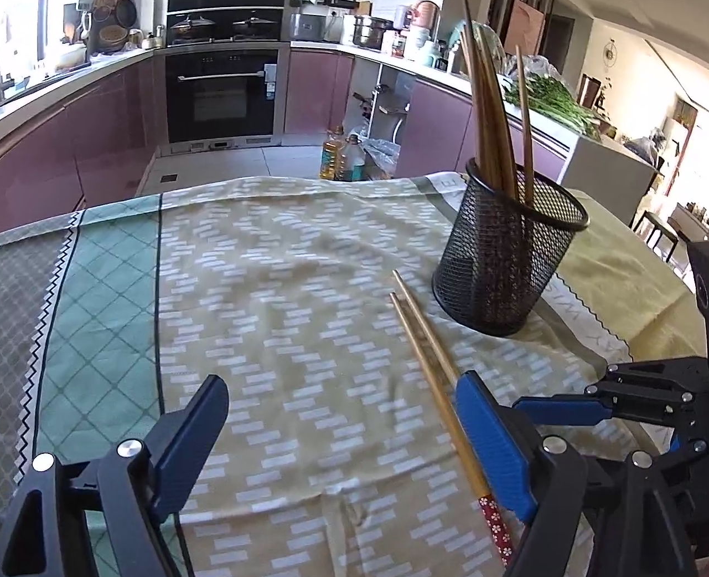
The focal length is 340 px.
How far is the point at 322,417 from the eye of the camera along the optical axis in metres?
0.165

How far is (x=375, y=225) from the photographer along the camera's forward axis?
0.305 meters

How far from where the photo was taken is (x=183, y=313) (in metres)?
0.196

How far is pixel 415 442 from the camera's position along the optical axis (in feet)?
0.529

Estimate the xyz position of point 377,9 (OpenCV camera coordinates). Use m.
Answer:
(0.193, -2.082, 1.918)

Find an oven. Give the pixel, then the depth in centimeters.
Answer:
(223, 88), 185.6 centimeters

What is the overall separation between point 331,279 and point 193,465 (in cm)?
17.6

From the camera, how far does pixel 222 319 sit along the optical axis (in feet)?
0.651

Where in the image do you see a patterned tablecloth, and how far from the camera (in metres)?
(284, 271), 0.236 metres

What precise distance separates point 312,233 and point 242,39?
89.14 inches

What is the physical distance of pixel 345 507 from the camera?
13.2cm

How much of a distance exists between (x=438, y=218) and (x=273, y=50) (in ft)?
7.068

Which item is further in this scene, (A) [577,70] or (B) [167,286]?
(A) [577,70]

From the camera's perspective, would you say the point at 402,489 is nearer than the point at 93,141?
Yes

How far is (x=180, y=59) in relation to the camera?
1595 millimetres

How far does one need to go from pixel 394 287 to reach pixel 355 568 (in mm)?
184

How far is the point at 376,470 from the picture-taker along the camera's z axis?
147 millimetres

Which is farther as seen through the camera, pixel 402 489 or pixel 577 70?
pixel 577 70

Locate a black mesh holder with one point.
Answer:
[508,259]

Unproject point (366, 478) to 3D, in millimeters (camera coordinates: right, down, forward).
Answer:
(6, 90, 144)
